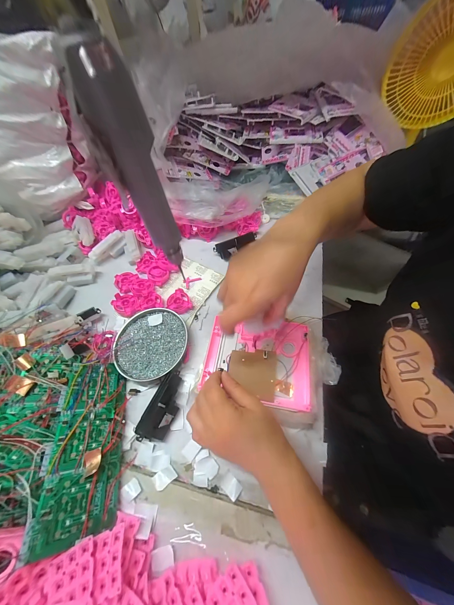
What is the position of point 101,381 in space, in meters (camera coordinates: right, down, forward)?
(-0.209, 0.132, 0.341)

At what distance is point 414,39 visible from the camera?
15.82 inches

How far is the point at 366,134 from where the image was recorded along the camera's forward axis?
54.7 centimetres

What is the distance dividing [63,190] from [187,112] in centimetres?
38.9

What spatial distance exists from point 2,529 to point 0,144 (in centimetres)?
67.2

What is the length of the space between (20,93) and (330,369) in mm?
770

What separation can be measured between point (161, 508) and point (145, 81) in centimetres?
86.4

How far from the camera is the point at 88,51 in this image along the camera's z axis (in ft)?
0.404

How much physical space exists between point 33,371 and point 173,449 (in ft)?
0.792

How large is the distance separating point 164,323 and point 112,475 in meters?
0.233

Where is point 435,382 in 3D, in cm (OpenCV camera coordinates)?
(20.2, 7.7, 19.9)

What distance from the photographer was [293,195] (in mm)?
559

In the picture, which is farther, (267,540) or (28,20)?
(28,20)

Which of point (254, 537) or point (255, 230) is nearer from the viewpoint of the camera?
point (254, 537)

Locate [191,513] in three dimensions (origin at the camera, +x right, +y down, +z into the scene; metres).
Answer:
(-0.045, 0.270, 0.263)

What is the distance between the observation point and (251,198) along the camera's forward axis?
0.518 metres

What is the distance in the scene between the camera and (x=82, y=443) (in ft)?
0.932

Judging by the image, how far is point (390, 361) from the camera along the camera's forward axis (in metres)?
0.235

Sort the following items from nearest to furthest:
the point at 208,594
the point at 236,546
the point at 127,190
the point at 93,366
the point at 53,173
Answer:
1. the point at 127,190
2. the point at 208,594
3. the point at 236,546
4. the point at 93,366
5. the point at 53,173

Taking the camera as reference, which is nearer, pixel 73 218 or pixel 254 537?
pixel 254 537

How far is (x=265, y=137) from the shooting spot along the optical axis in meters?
0.612

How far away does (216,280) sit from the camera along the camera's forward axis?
0.456 metres

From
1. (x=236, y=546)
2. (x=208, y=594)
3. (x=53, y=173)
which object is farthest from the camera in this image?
(x=53, y=173)
